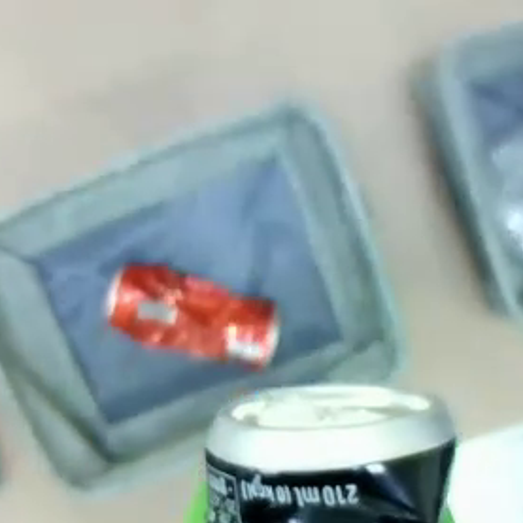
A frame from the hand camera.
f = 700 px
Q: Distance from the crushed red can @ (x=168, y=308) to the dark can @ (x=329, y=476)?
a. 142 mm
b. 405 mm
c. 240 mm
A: b
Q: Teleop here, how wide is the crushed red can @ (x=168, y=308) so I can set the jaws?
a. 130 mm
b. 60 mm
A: b
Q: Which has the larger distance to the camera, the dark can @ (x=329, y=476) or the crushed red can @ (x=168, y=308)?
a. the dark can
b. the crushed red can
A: b
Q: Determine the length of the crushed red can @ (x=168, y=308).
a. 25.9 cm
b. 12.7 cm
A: b
